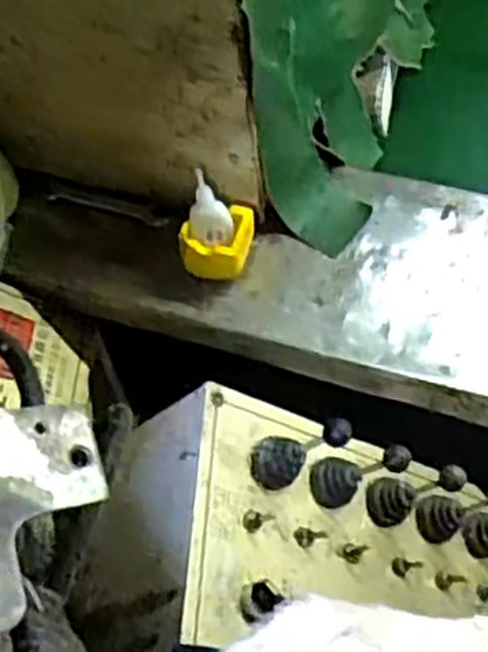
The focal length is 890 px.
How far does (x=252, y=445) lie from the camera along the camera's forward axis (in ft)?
2.280

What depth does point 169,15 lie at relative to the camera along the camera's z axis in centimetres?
70.9

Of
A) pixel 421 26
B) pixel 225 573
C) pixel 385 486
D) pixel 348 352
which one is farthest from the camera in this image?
pixel 421 26

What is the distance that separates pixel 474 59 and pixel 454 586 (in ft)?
2.005

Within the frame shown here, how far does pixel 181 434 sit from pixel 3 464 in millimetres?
331

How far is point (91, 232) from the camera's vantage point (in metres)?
0.919

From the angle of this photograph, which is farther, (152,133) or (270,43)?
(152,133)

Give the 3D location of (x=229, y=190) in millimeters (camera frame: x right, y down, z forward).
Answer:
(-13, -133, 874)

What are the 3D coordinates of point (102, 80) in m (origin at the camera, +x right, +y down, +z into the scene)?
(-0.126, -0.219, 0.799)

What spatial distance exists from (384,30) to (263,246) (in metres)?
0.285

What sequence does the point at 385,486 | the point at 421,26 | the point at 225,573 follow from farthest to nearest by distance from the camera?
the point at 421,26
the point at 385,486
the point at 225,573

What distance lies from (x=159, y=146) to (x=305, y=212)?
155mm

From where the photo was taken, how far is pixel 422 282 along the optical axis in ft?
2.804

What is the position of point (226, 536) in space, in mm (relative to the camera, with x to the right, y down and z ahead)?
(-12, 150, 647)

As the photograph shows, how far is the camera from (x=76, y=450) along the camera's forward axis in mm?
391

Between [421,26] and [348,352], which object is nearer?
[348,352]

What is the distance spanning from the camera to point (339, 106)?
3.043ft

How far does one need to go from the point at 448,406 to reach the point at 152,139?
37.1cm

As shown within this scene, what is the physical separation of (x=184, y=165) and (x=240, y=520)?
36.5 centimetres

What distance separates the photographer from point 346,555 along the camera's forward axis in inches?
27.58

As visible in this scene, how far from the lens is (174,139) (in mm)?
834

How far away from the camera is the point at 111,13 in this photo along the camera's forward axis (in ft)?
2.404
